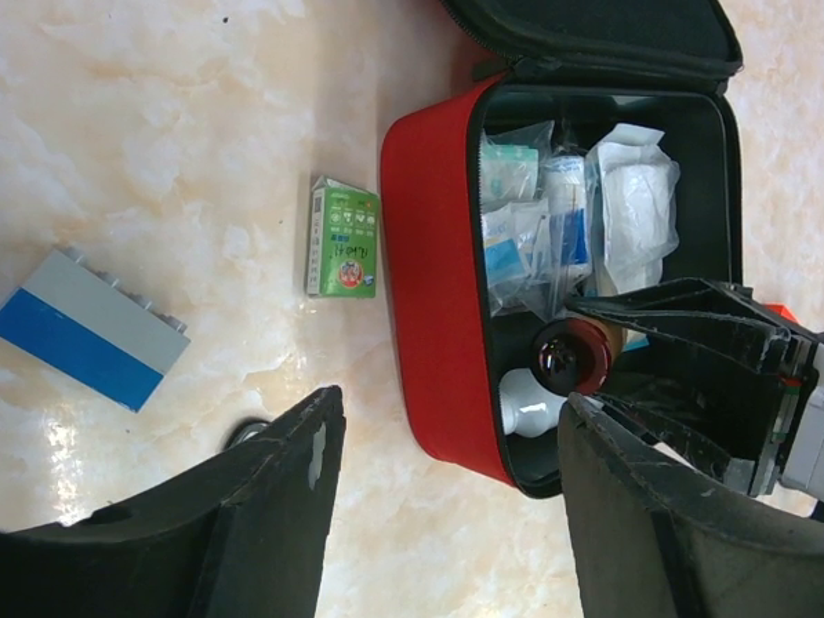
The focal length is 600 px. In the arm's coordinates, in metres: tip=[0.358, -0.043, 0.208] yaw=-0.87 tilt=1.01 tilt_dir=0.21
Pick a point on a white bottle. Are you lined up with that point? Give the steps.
White bottle: pixel (532, 406)
Spot straight below the gripper: (220, 359)
Offset right in the picture: about 0.180 m
Offset up in the picture: about -0.035 m
Picture right, in the arm's axes = (cos(yaw), sin(yaw)) = (cos(-0.87), sin(-0.87)) = (0.645, -0.764)
Picture up, in the arm's axes = (-sin(yaw), cos(yaw)) = (0.764, 0.645)
Move = offset right * picture right + offset up * picture up = 0.180 * (0.645, -0.764) + (-0.035) * (0.764, 0.645) = (0.089, -0.160) m
Target = tip + move = (0.358, -0.043) + (0.089, -0.160) = (0.447, -0.203) m
Length of the move = sqrt(0.089^2 + (-0.160)^2) = 0.183 m
Lined up (within 0.02 m)? 0.183 >= 0.02, so no
